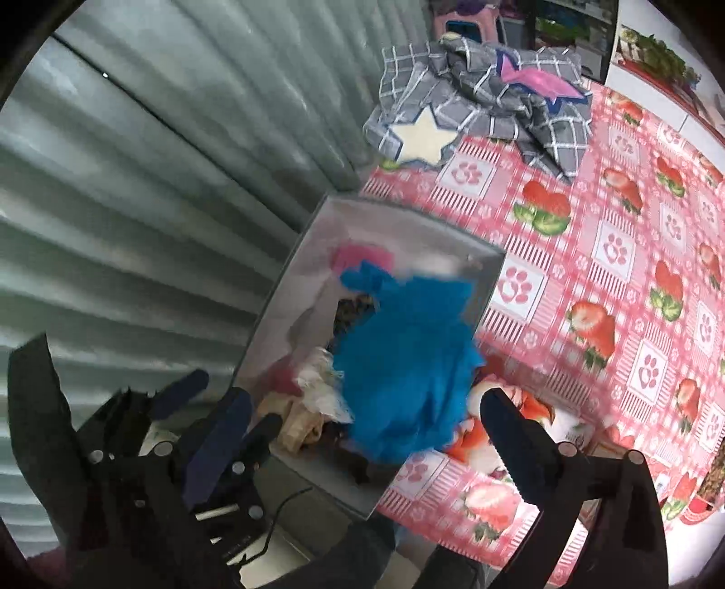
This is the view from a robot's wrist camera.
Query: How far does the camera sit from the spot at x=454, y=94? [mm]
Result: 331
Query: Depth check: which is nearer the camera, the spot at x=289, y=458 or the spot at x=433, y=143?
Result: spot at x=289, y=458
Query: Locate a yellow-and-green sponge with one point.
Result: No yellow-and-green sponge visible.
